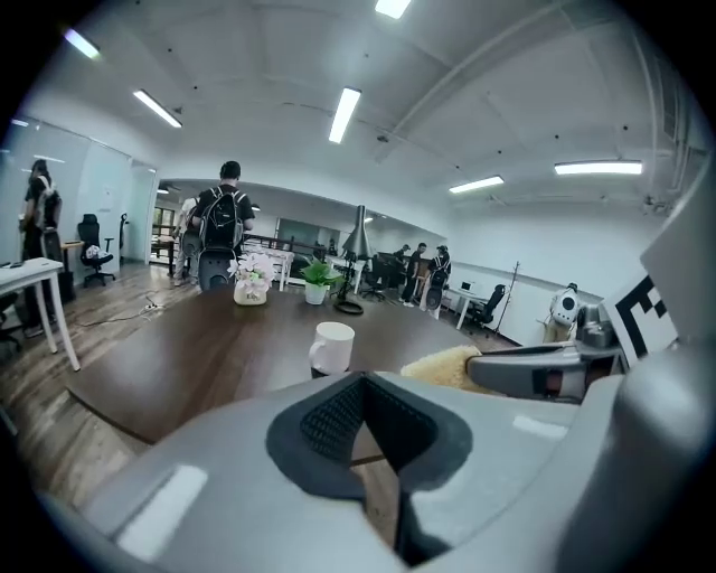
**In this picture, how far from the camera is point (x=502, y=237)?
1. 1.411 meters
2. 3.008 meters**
2. 3.008 meters

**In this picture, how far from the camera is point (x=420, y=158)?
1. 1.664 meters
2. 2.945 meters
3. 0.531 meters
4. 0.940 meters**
2. 2.945 meters

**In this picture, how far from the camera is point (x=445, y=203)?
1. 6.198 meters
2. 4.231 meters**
2. 4.231 meters

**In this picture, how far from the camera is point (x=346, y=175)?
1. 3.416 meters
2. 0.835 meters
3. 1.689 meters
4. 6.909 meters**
1. 3.416 meters

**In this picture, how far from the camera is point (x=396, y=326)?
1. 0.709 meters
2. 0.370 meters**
1. 0.709 meters

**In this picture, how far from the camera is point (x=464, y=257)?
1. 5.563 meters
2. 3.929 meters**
2. 3.929 meters

